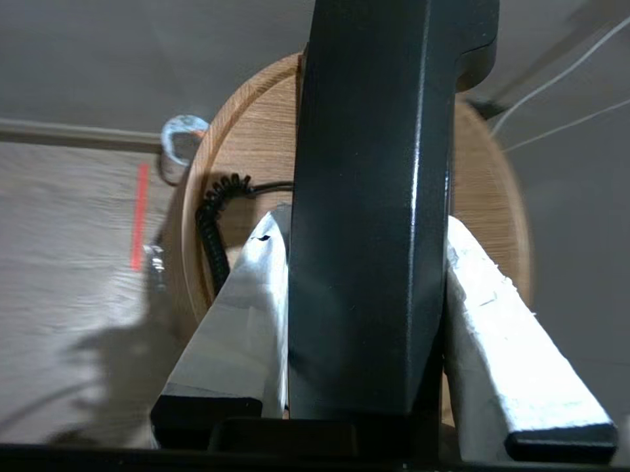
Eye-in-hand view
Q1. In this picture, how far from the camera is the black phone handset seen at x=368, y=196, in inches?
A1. Roughly 4.1 inches.

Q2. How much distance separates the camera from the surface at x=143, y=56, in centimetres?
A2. Estimated at 58.3 centimetres.

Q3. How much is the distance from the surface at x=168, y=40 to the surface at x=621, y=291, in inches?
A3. It's about 36.0 inches.

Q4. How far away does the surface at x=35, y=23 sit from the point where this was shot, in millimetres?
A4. Around 495 millimetres.

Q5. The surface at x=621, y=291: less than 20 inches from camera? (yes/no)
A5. No

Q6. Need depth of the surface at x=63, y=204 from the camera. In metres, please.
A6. Maybe 0.829 metres.

